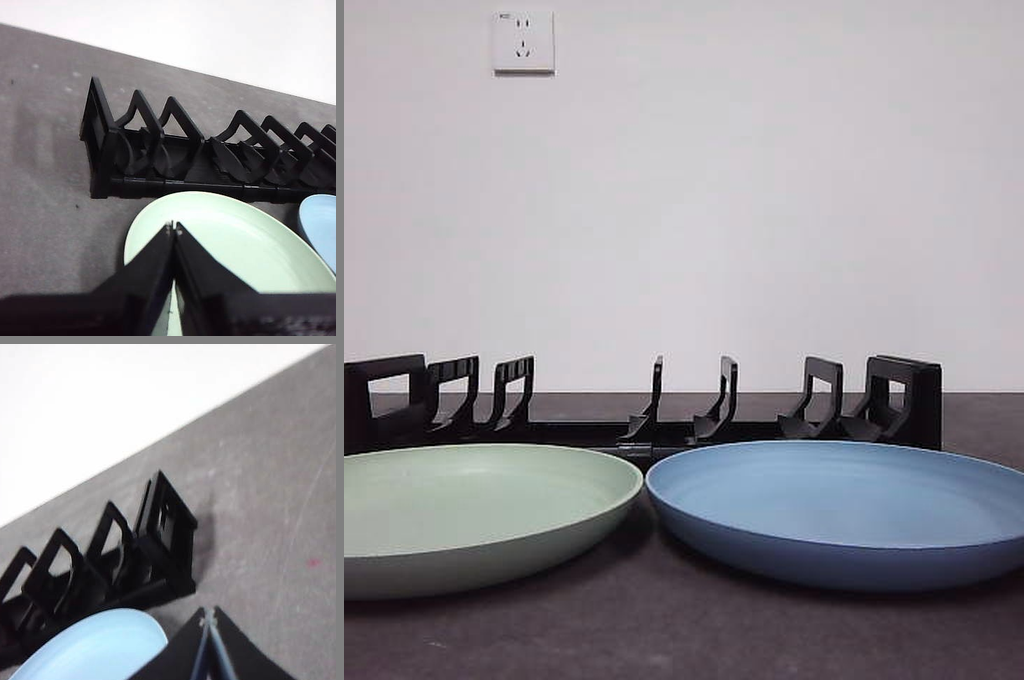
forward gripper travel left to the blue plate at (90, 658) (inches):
6.3
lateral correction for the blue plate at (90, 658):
left
